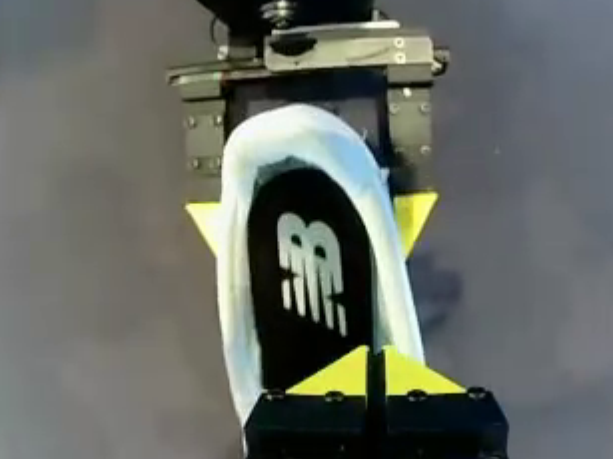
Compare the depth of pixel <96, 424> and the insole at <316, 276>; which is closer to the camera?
insole at <316, 276>
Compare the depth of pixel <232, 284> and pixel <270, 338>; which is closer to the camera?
pixel <232, 284>
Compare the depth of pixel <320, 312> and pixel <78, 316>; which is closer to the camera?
pixel <320, 312>
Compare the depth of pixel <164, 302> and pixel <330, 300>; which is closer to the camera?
pixel <330, 300>
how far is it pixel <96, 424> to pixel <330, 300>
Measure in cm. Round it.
20
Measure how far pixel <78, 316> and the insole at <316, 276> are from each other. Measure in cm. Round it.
17
